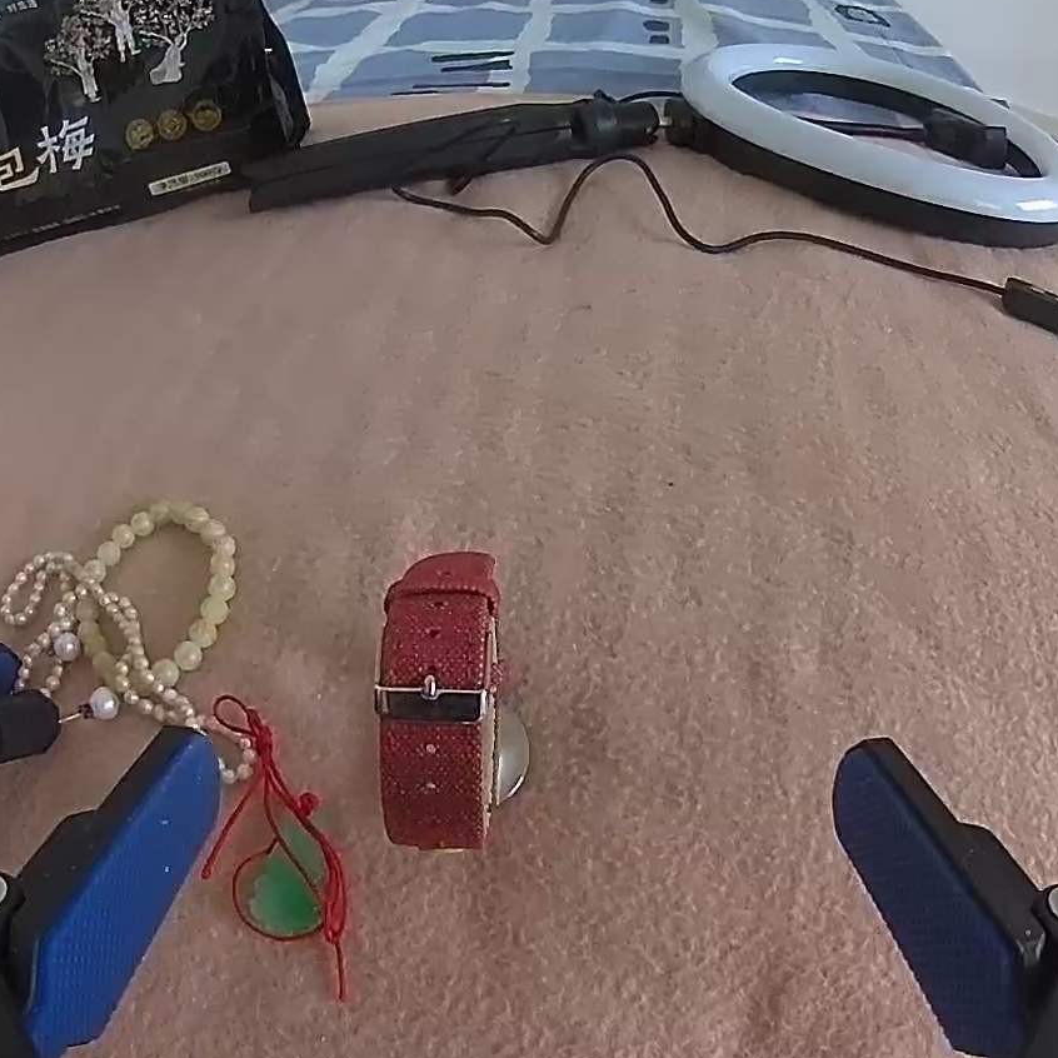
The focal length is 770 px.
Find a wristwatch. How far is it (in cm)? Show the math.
Position in the image: (453, 747)
Edge pixels: (376, 706), (499, 697)
Size in pixels = sqrt((499 - 376)^2 + (706 - 697)^2) = 123 px
Actual size ≈ 2.1 cm
Distance from the camera = focal length * actual size / size in pixels = 770 * 2.1 / 123 = 13.1 cm
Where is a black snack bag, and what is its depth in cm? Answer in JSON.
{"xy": [106, 91], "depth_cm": 31.6}
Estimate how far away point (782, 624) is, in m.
0.190
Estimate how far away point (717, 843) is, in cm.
15.5
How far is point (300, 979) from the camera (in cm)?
13.9
